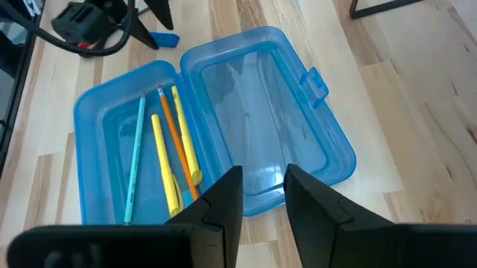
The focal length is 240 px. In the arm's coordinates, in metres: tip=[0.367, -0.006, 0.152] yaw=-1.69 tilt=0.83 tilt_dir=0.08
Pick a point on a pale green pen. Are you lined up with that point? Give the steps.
Pale green pen: pixel (136, 159)
Spot straight below the gripper: (281, 217)
Gap right in the image: about -0.168 m
Gap up in the image: about 0.068 m
Image right, in the arm's axes = (cos(yaw), sin(yaw)) = (cos(-1.69), sin(-1.69)) = (-0.119, -0.993)
Image up, in the arm's axes = (-sin(yaw), cos(yaw)) = (0.993, -0.119)
Move = gap right * image right + gap up * image up = -0.168 * (-0.119, -0.993) + 0.068 * (0.993, -0.119) = (0.088, 0.159) m
New position = tip + move = (0.367, -0.006) + (0.088, 0.159) = (0.455, 0.153) m
Distance to move = sqrt(0.088^2 + 0.159^2) = 0.182 m
Lined up (within 0.02 m)? 0.182 >= 0.02, so no
